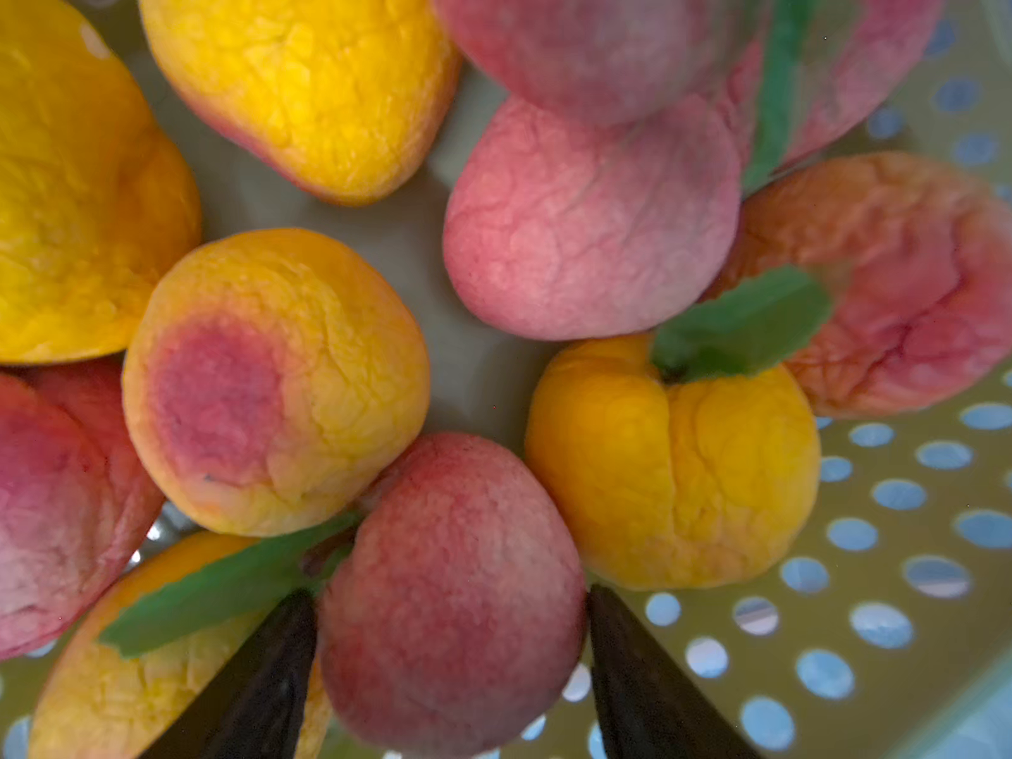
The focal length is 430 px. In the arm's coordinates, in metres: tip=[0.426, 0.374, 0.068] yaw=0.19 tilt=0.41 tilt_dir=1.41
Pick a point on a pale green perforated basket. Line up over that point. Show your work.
Pale green perforated basket: at (937, 641)
Spot straight below the gripper: (452, 613)
Offset right in the image ≈ 0.085 m
Offset up in the image ≈ 0.006 m, ignoring height (the point only appears below the landing spot because of the viewpoint)
Image right, in the arm's axes = (cos(yaw), sin(yaw)) = (cos(0.19), sin(0.19)) = (0.982, 0.189)
Image up, in the arm's axes = (-sin(yaw), cos(yaw)) = (-0.189, 0.982)
Move = offset right × image right + offset up × image up = 0.085 × (0.982, 0.189) + 0.006 × (-0.189, 0.982) = (0.082, 0.022) m
Goal = tip + move = (0.426, 0.374) + (0.082, 0.022) = (0.508, 0.396) m
Length of the move = √(0.082² + 0.022²) = 0.085 m
Lined up to begin with (within 0.02 m)? 0.085 ≥ 0.02, so no
